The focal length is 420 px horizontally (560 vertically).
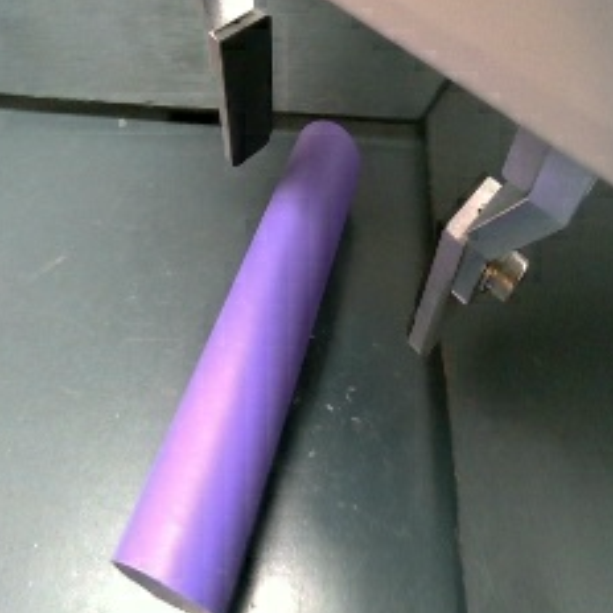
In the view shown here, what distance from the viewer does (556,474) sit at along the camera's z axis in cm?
10.8

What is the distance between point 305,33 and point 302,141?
0.074 m

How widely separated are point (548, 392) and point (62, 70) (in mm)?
279

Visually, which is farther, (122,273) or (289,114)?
(289,114)

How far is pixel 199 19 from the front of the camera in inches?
9.08

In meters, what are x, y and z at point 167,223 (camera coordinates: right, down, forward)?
(-0.069, -0.031, 0.203)

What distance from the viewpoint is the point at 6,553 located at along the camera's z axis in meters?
0.130

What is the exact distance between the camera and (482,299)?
147 mm

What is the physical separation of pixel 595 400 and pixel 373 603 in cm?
7.5

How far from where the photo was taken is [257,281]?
14.2 cm

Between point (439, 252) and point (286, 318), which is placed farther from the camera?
point (286, 318)

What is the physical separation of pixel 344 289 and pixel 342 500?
0.070 m

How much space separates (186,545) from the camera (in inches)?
4.09

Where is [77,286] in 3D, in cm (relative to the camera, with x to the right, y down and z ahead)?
(-10.3, -0.7, 18.4)

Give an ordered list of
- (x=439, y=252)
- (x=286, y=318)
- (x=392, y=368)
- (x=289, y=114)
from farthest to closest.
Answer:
(x=289, y=114) → (x=392, y=368) → (x=286, y=318) → (x=439, y=252)

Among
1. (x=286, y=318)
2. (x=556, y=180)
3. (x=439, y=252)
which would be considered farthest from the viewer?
(x=286, y=318)

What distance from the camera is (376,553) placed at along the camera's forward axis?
129 mm

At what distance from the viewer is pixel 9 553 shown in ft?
0.427

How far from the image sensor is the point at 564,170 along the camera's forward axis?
8.7cm

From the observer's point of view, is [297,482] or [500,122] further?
[500,122]

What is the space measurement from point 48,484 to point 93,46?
7.59 inches

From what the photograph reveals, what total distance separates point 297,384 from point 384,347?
1.45 inches

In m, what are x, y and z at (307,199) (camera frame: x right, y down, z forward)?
(0.000, -0.031, 0.159)
